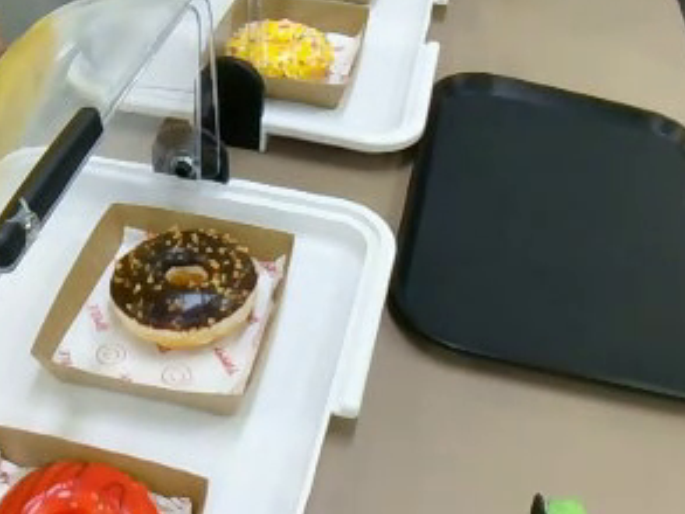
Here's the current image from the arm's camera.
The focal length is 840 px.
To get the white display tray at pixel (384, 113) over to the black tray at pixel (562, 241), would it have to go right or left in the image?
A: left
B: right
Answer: B
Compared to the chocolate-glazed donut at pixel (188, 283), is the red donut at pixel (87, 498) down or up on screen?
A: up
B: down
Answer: B
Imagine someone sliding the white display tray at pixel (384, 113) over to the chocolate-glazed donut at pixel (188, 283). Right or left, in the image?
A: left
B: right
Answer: A
